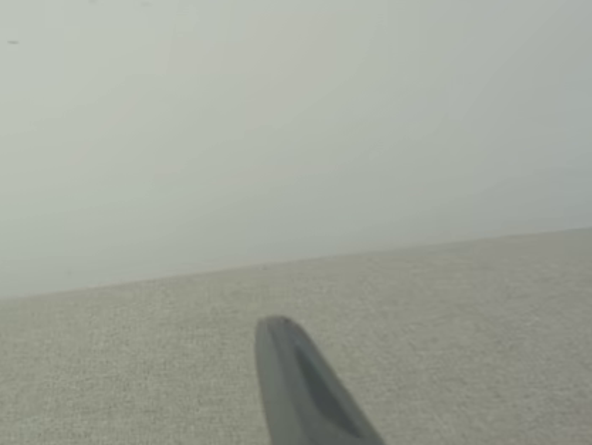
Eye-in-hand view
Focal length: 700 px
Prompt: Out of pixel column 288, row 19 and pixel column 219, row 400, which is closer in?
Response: Pixel column 219, row 400.

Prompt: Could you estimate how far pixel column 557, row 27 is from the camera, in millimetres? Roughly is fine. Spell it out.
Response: Six hundred sixty-four millimetres.

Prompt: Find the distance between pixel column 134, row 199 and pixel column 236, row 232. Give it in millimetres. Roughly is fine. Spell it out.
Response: One hundred four millimetres.

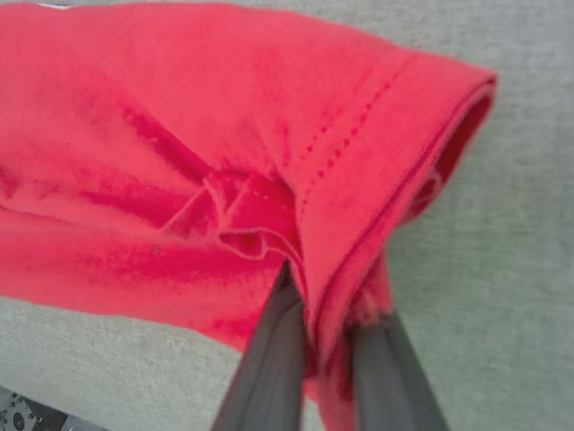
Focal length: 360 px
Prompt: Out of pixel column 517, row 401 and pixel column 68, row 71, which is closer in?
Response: Pixel column 517, row 401.

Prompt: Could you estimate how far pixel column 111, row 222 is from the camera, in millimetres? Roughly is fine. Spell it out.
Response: One hundred fifty-four millimetres.

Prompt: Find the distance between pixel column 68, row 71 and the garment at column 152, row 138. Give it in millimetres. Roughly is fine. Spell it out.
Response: Fifty-one millimetres.

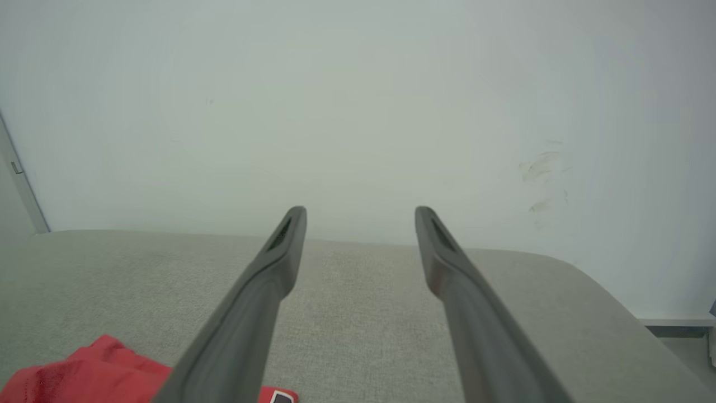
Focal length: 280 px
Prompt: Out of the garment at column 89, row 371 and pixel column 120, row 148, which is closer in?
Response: The garment at column 89, row 371.

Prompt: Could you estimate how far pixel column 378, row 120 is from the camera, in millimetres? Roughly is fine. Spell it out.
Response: Five hundred ninety-one millimetres.

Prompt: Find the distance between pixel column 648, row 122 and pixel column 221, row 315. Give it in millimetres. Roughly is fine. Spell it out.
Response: Seven hundred eighty-six millimetres.

